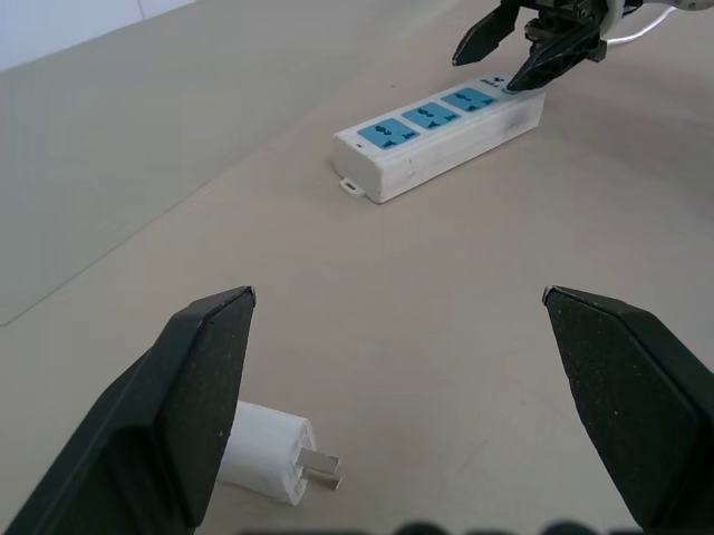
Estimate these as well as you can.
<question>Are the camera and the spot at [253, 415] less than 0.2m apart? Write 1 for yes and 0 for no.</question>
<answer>1</answer>
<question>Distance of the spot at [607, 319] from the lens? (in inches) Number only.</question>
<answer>3.1</answer>
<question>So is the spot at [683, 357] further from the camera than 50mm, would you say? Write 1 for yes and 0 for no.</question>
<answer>1</answer>
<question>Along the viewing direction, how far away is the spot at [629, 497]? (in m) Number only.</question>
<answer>0.073</answer>
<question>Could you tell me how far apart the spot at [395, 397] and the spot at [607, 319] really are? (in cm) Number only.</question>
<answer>13.2</answer>
